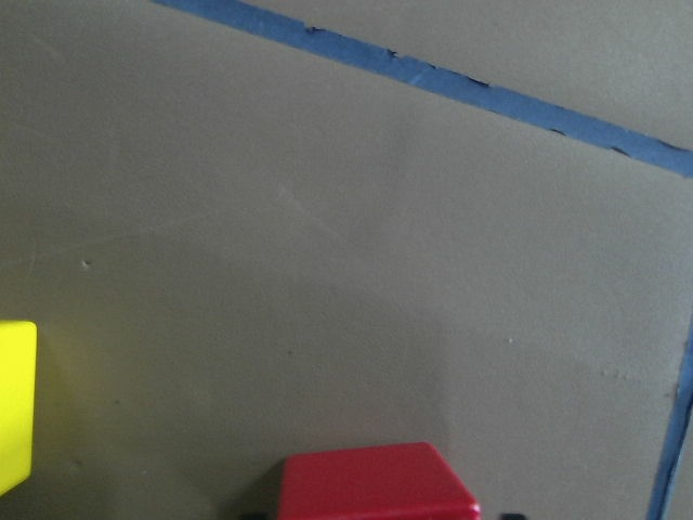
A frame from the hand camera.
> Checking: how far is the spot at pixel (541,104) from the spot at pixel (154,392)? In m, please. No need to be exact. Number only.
0.17
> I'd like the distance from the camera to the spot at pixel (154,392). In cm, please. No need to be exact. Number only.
17
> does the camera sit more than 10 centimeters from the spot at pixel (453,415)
yep
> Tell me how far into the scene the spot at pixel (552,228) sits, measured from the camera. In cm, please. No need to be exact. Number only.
18
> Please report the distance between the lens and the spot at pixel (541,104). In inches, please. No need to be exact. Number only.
7
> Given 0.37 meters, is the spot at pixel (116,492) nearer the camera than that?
yep
